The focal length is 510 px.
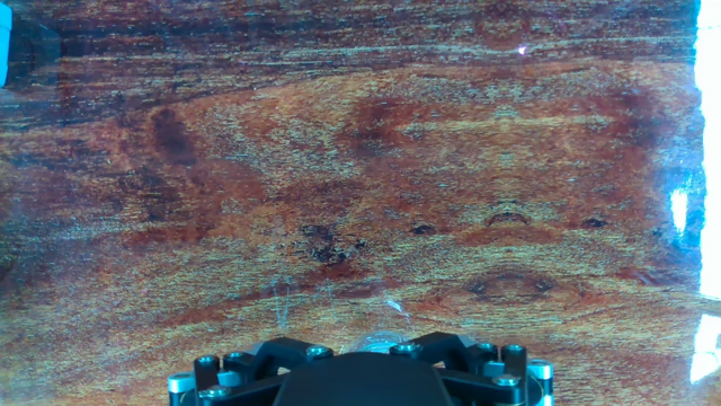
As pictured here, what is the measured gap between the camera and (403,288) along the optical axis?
44.9 cm

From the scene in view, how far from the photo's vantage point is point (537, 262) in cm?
45.0

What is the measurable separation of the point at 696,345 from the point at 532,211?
19.0 cm

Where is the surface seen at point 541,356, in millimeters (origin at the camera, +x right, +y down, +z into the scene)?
(156, 129, 452)

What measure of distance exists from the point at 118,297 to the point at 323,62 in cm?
27.1

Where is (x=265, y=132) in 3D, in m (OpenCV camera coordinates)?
(-0.087, -0.068, 0.444)

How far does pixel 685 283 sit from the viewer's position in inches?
17.79

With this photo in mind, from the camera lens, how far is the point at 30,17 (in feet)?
1.442

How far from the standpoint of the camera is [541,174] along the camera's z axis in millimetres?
448

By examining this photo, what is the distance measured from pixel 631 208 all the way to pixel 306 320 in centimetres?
30.2

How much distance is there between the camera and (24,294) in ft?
1.462

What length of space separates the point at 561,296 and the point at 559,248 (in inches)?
1.65

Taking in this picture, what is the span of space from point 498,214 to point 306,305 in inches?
7.34

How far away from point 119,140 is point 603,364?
46.7 centimetres

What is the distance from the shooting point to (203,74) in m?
0.442

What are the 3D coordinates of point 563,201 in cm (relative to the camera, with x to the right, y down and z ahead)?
(17.5, -0.8, 44.9)

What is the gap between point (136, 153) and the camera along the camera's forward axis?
17.44 inches

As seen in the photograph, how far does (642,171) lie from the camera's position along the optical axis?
0.449 m
